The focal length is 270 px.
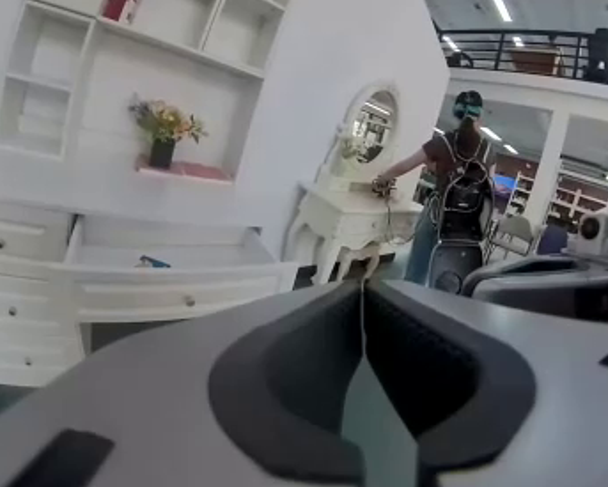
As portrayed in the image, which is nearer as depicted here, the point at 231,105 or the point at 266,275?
the point at 266,275

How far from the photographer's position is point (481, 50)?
10.444 ft

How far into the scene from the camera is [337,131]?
1.68m

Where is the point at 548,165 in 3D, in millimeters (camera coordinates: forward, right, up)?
(2689, 3424, 878)

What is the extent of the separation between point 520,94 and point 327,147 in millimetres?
3540

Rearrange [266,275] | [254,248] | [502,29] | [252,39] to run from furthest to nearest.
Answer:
1. [502,29]
2. [252,39]
3. [254,248]
4. [266,275]

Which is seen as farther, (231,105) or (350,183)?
(350,183)

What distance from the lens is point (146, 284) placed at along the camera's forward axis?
1.986 feet

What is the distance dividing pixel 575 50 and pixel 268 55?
16.295ft

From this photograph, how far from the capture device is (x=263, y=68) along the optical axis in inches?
39.45

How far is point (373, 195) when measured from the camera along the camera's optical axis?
1871 millimetres

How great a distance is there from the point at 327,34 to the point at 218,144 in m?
0.92

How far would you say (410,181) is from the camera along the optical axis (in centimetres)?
240.4

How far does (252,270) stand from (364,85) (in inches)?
60.30

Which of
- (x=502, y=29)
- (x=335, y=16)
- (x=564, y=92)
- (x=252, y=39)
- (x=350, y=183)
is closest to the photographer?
(x=252, y=39)

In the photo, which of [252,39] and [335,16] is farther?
[335,16]

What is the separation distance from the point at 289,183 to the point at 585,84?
13.787 ft

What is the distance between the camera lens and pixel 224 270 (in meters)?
0.70

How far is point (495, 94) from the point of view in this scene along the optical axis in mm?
3015

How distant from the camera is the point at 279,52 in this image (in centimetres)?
120.1

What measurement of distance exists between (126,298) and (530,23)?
21.679ft

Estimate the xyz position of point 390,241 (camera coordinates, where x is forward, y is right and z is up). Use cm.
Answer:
(181.0, 59.2, -0.5)

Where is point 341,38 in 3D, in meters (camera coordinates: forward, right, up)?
(1.317, 0.186, 1.259)
